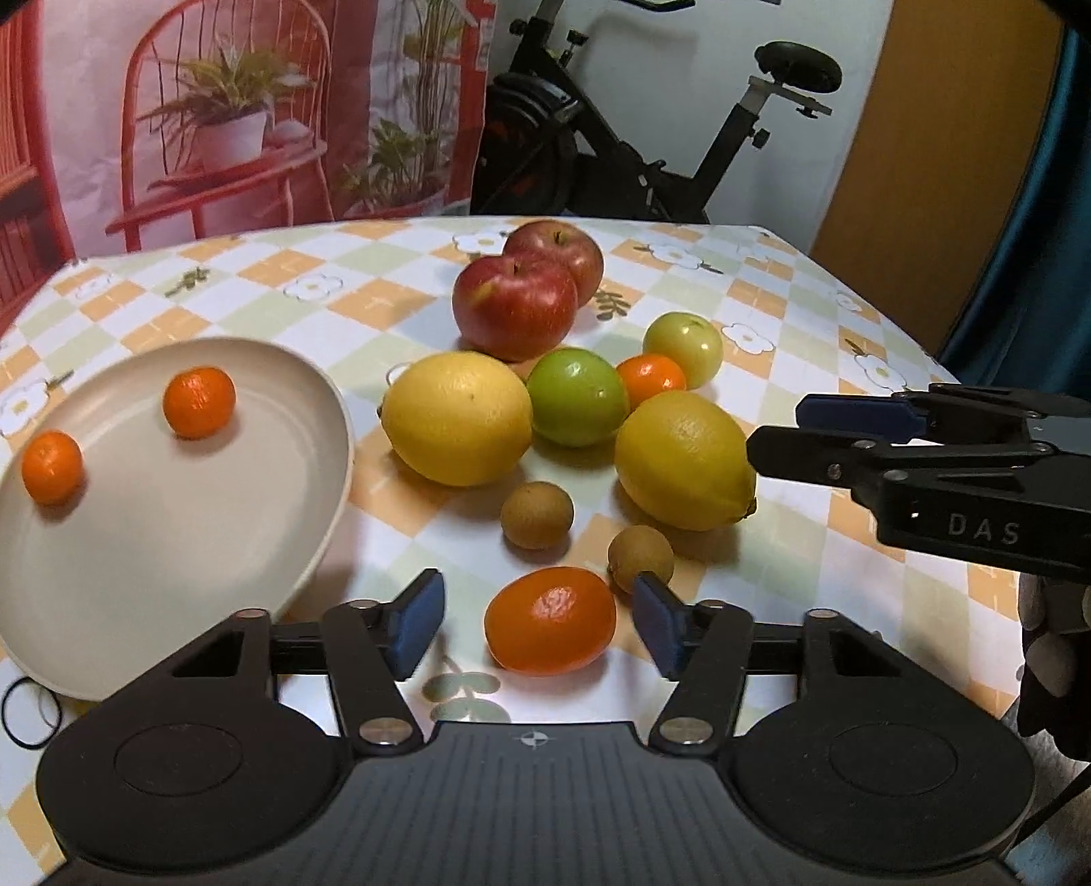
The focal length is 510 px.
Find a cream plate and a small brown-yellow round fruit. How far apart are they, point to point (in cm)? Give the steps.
Cream plate: pixel (176, 536), depth ≈ 17.4 cm
Small brown-yellow round fruit: pixel (536, 515), depth ≈ 19.0 cm
Offset across the image ≈ 15.1 cm
Depth offset = 19.0 - 17.4 = 1.6 cm
Straight-line distance = √(offset across the image² + depth offset²) = √(15.1² + 1.6²) = 15.2 cm
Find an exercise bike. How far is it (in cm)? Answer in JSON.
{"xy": [532, 167], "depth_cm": 122.7}
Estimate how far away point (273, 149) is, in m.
0.681
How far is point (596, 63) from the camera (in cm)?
118.0
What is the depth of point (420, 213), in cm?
111.9
